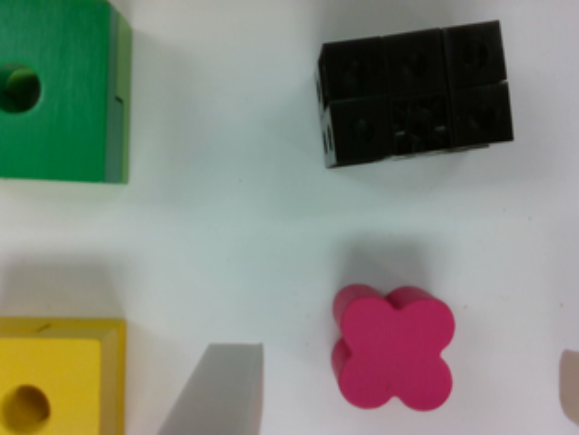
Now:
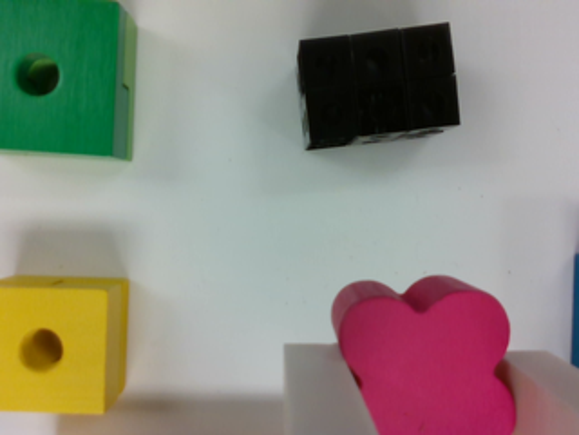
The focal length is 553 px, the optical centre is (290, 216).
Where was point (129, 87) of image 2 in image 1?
[123, 100]
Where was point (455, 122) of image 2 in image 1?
[507, 138]
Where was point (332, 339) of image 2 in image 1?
hidden
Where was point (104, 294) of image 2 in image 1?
[96, 344]
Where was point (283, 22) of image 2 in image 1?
[299, 22]
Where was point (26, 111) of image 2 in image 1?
[2, 131]
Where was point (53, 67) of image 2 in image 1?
[34, 79]
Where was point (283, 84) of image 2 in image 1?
[300, 93]
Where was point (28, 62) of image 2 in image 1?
[4, 73]
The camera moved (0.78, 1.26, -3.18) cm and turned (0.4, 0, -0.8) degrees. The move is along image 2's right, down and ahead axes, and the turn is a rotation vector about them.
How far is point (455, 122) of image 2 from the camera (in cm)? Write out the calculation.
In image 1: (507, 138)
Lens distortion: small
Without the rotation = (507, 138) rotated by (-0.4, 0, 0.8) degrees = (508, 145)
Parallax in x = 508 - 455 = 53 px
Pixels from centre = 508 - 290 = 218 px
Depth = (focal length * move right - pixels from centre * move ahead) / parallax = (553 * 0.78 - 218 * (-3.18)) / 53 = (431.34 - (-693.24)) / 53 = 1124.58 / 53 = 21.2 cm
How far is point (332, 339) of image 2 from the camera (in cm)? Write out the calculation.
In image 1: hidden, so can't triangulate
Estimated depth: about 25.2 cm
